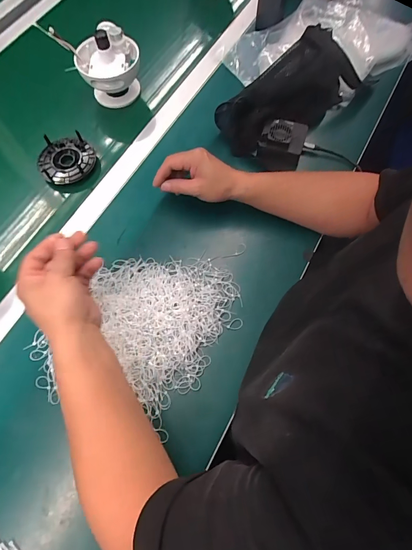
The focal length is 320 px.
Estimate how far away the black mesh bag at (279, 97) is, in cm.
60.2
